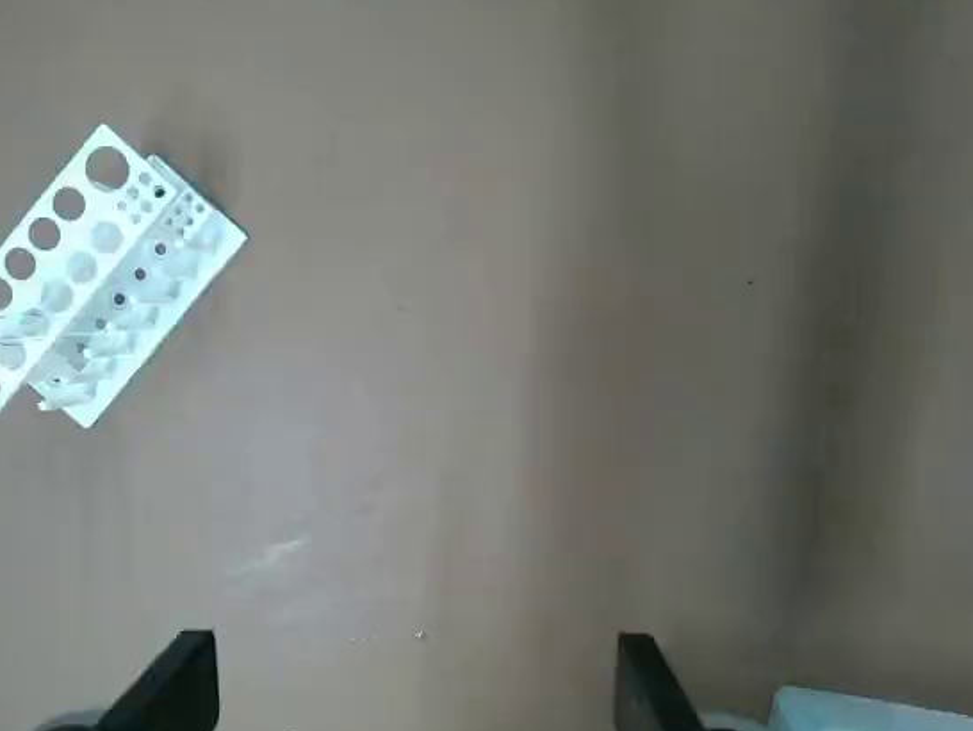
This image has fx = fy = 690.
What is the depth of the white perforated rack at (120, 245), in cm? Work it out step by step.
Physical span ≈ 14.1 cm
Edge pixels: (4, 242), (145, 359)
Span in the image = √((145 - 4)² + (359 - 242)²) = 183 px
Depth = focal length · physical span / span in the image = 690 · 14.1 / 183 = 53.2 cm
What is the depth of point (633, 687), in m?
0.125
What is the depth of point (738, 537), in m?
0.621
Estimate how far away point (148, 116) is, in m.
0.569
